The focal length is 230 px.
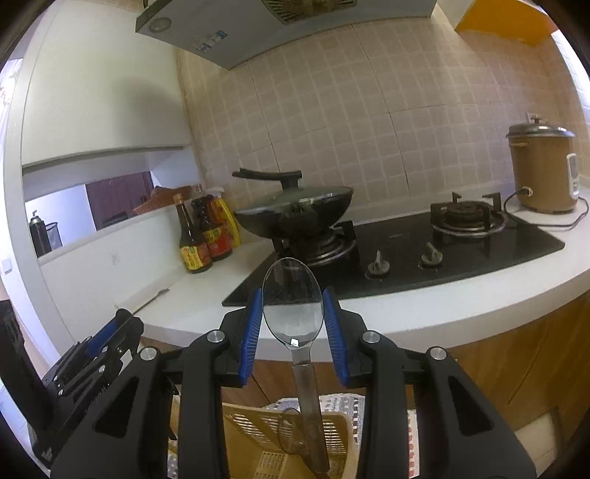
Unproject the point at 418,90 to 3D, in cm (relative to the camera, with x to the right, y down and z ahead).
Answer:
(43.6, -52.2, 57.6)

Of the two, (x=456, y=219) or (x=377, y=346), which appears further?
(x=456, y=219)

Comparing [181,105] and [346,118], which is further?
[181,105]

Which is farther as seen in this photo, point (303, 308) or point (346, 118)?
point (346, 118)

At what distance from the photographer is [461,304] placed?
0.758ft

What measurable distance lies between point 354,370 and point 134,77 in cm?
105.7

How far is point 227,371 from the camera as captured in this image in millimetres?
66

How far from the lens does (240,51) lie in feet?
2.051

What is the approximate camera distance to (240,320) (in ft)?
0.296

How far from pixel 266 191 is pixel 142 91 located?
2.235ft

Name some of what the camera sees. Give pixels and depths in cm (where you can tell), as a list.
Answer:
- metal spoon (292, 301): 12.4 cm
- black gas hob (405, 251): 43.1 cm
- brown rice cooker (542, 172)
- patterned cloth (342, 405): 25.4 cm

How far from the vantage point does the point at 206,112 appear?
828 mm

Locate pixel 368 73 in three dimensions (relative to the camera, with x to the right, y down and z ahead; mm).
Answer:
(262, -584, 610)

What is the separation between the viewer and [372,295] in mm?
332

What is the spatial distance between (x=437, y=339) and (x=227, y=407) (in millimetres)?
256

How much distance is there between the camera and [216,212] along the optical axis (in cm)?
82.2

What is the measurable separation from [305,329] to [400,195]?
2.430 feet

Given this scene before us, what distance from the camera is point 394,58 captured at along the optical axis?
55.5cm
